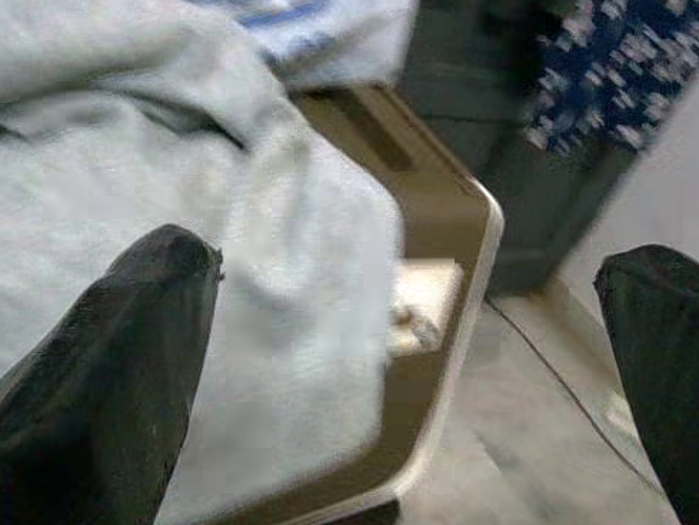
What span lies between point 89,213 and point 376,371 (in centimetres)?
13.0

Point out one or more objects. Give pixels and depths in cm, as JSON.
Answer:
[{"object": "garment", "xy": [76, 185], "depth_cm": 18.3}, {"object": "low brown table", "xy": [459, 235], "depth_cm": 29.9}]

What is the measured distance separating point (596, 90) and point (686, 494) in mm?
865

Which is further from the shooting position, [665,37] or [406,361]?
[665,37]

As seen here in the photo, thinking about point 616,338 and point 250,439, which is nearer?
point 616,338

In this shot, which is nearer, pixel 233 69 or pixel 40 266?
pixel 40 266

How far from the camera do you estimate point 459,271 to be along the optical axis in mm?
306

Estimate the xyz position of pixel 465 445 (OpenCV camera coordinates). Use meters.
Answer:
(0.205, 0.323, 1.028)

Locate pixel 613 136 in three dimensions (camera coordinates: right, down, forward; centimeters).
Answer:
(46.9, -22.3, 99.9)

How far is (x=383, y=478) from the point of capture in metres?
0.351

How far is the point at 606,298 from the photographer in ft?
0.338

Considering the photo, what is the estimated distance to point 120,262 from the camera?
3.33 inches

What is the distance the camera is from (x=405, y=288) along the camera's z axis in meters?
0.280

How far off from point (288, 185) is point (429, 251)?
0.326 feet

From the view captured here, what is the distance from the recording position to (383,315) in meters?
0.249

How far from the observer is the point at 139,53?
19.3 centimetres

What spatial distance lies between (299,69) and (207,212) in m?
0.146

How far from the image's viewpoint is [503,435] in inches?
42.10
